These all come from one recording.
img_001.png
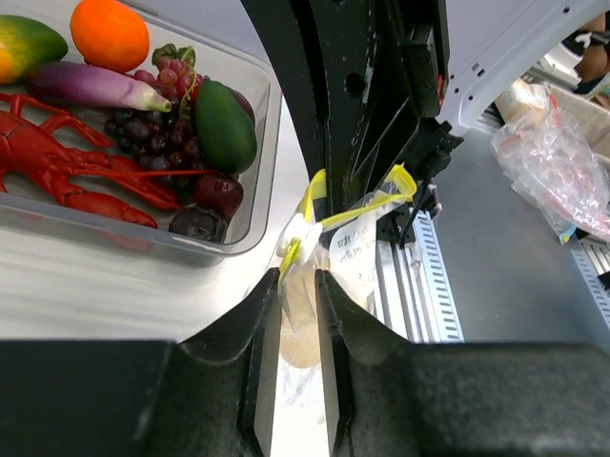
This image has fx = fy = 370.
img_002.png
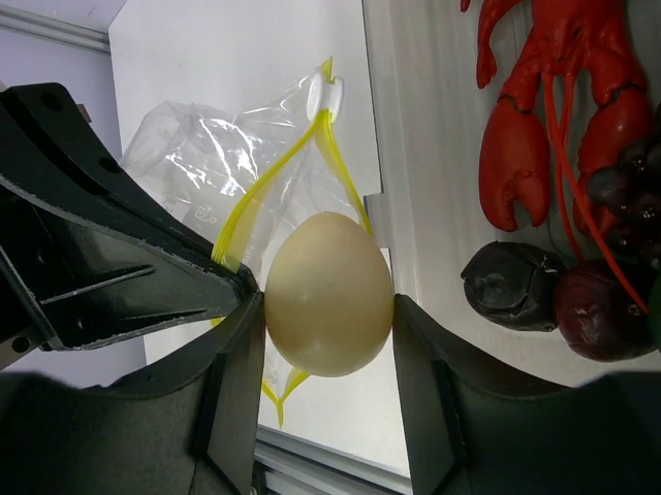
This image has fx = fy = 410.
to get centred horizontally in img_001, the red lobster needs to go right.
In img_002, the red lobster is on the right.
